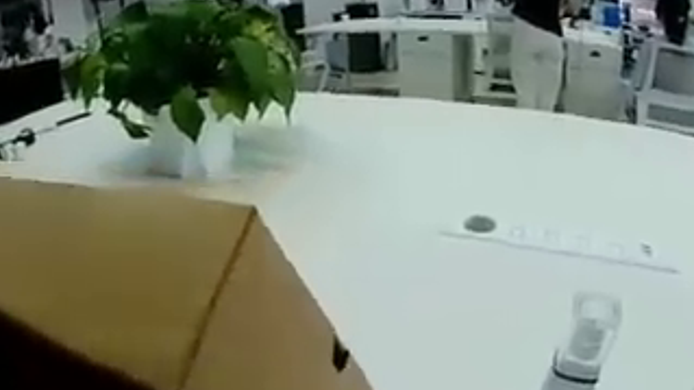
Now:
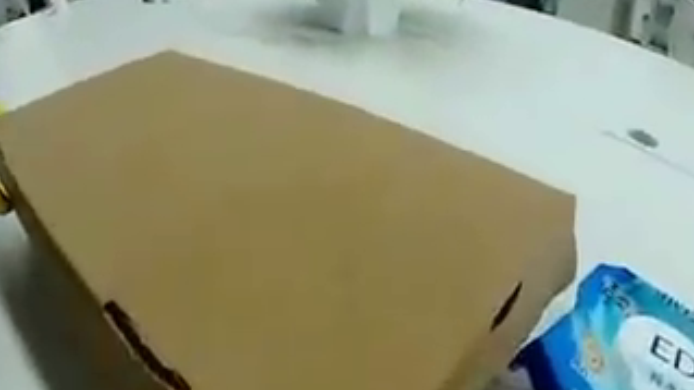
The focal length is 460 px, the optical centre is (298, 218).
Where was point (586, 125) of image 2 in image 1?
[421, 229]
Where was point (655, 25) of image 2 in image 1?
[495, 57]
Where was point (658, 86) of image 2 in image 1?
[495, 149]
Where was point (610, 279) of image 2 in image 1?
out of view
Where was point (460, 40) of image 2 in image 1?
[296, 158]
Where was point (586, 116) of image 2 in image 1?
[421, 218]
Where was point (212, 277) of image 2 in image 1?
out of view
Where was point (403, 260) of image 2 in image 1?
out of view
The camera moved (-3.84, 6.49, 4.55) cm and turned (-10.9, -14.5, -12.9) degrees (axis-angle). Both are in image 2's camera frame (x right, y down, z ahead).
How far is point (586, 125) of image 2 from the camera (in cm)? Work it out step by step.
In image 1: (421, 229)
Lens distortion: too large to triangulate
Depth ~ 41.4 cm
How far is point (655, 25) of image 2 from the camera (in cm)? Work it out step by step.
In image 1: (495, 57)
Lens distortion: too large to triangulate
Depth ~ 198.2 cm
